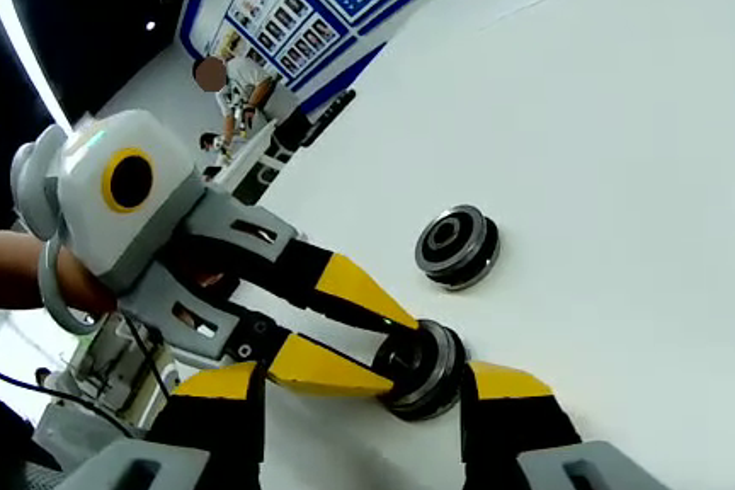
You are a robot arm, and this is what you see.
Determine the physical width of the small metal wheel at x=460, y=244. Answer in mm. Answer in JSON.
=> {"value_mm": 41}
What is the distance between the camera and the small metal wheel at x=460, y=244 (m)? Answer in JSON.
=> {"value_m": 0.17}
